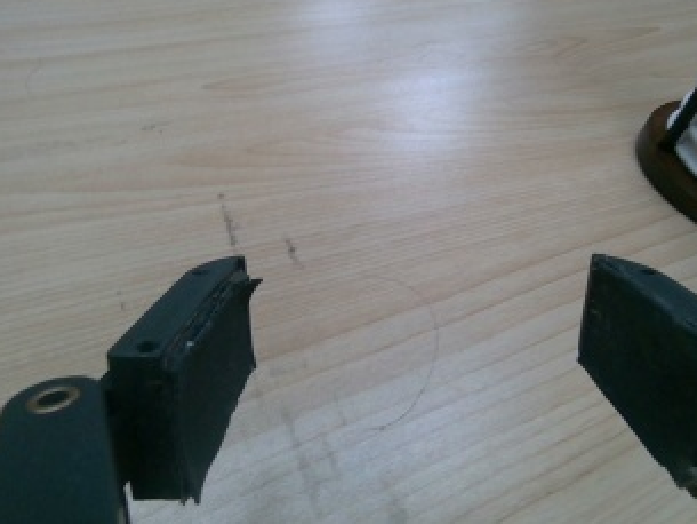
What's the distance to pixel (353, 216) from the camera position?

211 mm

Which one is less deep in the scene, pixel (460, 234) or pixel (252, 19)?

Pixel (460, 234)

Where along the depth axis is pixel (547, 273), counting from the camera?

200 mm

